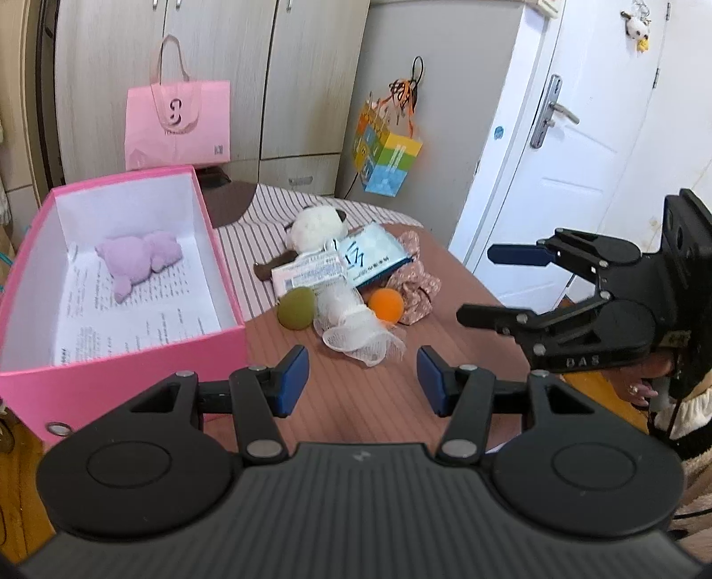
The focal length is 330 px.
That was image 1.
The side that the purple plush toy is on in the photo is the left.
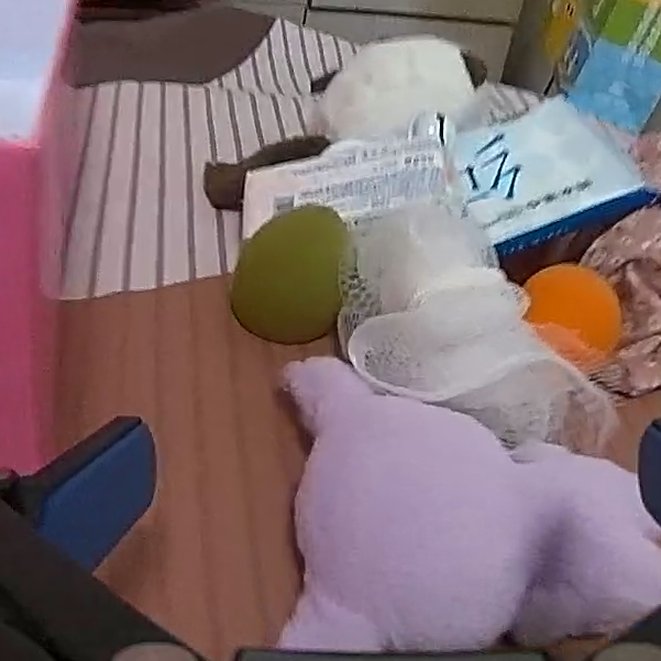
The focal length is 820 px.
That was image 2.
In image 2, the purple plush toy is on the right.
